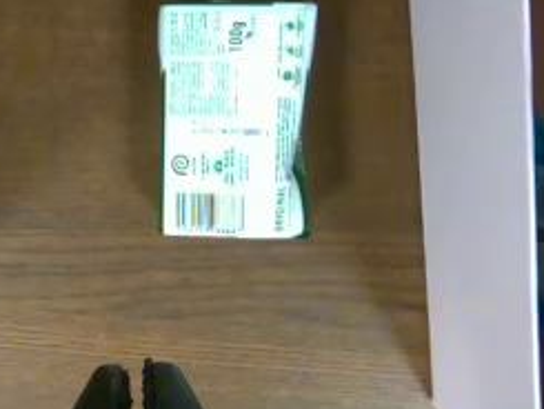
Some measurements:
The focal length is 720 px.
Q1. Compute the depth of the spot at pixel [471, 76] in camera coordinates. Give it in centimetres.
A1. 23.7 centimetres

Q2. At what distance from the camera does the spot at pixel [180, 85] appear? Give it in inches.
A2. 10.1 inches

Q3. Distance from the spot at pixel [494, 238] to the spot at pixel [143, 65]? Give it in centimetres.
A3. 14.1 centimetres

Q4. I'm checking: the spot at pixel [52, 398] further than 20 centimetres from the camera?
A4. yes

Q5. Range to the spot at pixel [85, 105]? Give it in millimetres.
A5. 280 millimetres

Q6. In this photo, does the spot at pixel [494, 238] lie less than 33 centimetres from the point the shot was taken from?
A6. yes

